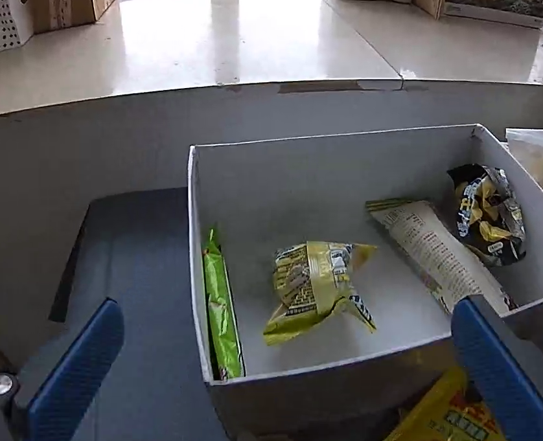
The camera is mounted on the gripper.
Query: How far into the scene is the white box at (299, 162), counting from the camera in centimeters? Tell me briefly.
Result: Around 34.9 centimeters.
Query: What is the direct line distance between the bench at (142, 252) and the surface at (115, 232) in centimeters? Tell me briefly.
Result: My estimate is 4.7 centimeters.
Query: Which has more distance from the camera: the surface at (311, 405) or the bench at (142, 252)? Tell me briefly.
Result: the bench at (142, 252)
